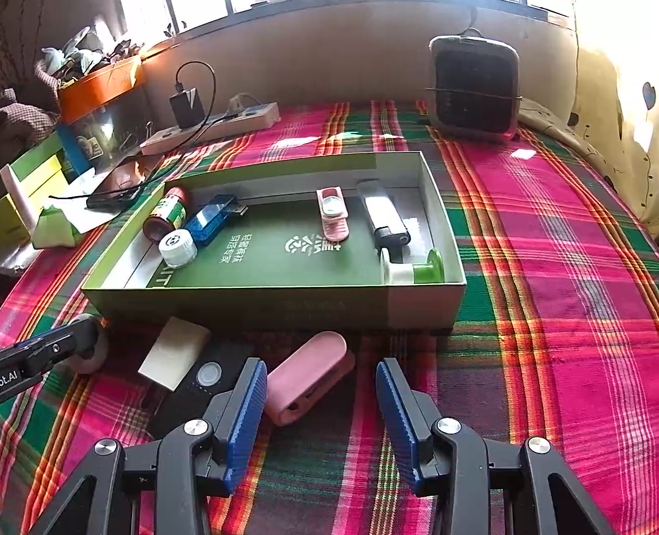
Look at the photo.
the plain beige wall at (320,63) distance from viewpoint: 19.4in
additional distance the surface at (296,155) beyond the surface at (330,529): 9.9in
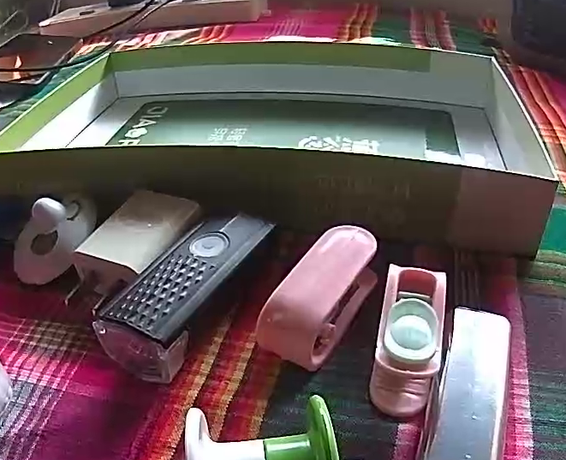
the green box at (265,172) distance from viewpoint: 7.6in
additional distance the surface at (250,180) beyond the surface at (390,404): 2.3in
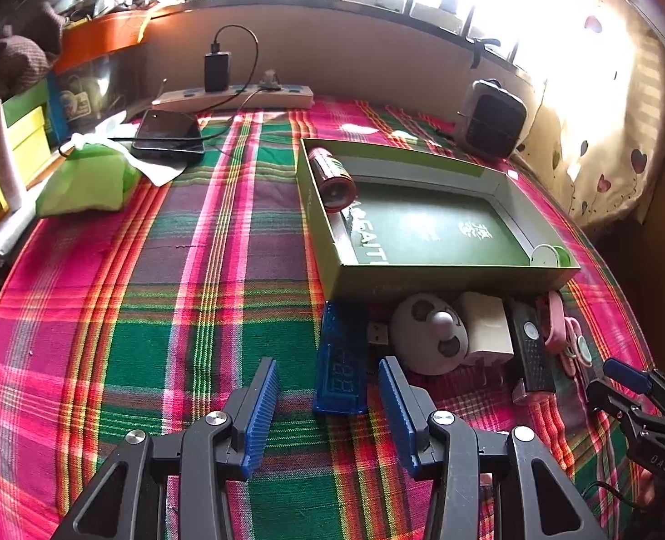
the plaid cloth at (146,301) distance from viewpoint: 5.2in
